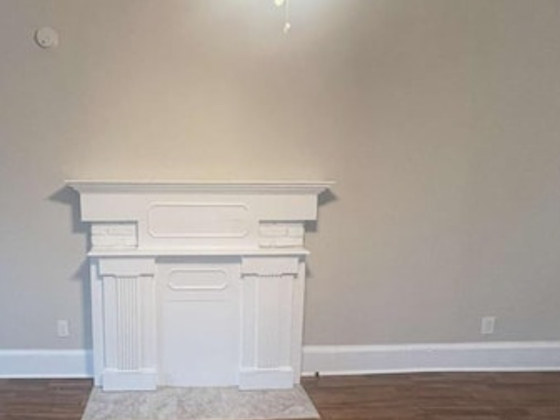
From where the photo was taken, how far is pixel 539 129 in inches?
142

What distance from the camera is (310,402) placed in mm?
3020

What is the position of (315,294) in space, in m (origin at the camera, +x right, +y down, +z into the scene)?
(0.22, 0.58, 3.39)

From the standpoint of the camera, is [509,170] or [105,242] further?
[509,170]

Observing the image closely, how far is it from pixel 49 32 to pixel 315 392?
283cm

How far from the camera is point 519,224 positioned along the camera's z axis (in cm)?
366

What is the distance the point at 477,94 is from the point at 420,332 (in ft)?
5.34

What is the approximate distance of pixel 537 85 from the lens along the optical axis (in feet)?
11.7

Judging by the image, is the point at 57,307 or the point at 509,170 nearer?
the point at 57,307

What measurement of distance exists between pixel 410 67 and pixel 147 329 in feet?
7.80

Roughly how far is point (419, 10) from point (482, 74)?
0.58 metres

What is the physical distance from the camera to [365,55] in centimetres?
330

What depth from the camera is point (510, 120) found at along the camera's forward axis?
3.57 meters

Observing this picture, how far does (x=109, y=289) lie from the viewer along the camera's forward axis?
9.51 feet

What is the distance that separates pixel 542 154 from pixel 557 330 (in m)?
1.25

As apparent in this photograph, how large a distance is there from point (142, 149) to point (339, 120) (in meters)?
1.29

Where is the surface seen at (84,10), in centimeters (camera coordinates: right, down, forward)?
(-122, -124, 290)

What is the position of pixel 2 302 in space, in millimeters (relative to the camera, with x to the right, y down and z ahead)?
(-1866, 622, 2940)

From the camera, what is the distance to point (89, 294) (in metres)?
3.06

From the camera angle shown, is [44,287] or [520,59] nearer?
[44,287]

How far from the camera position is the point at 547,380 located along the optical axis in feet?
11.9
